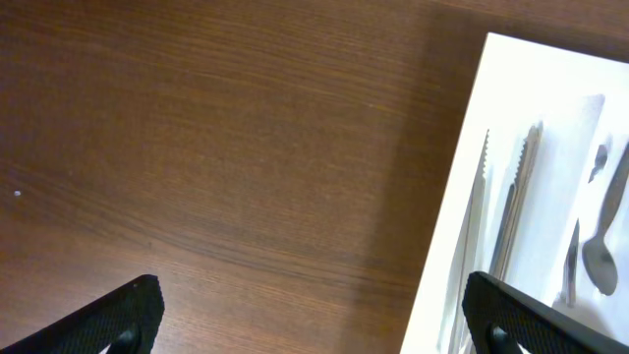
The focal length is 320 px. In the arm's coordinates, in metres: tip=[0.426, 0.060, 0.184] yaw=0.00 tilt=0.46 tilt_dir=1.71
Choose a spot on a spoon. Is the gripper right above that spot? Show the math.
Spoon: pixel (600, 264)
Where the gripper would land: (329, 214)
Offset right in the image ≈ 0.232 m
Offset up in the image ≈ -0.038 m
Image right, in the arm's axes = (cos(yaw), sin(yaw)) = (cos(0.00), sin(0.00)) = (1.000, 0.000)
Image up, in the arm's axes = (-sin(yaw), cos(yaw)) = (0.000, 1.000)
Move = offset right × image right + offset up × image up = 0.232 × (1.000, 0.000) + (-0.038) × (0.000, 1.000) = (0.232, -0.038) m
New position = tip + move = (0.426, 0.060) + (0.232, -0.038) = (0.658, 0.022) m
Length of the move = √(0.232² + (-0.038)²) = 0.235 m
Lined up (within 0.02 m)? 0.235 ≥ 0.02, so no
